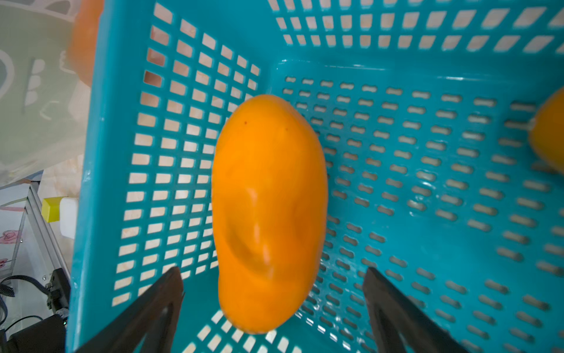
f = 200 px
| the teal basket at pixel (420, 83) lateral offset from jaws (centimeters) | 8.5 to the right |
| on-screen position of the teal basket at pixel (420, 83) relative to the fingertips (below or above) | above |
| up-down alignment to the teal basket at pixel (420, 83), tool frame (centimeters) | 7.8 up |
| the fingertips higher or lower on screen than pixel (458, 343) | higher |
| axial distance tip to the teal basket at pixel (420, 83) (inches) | 2.5 |
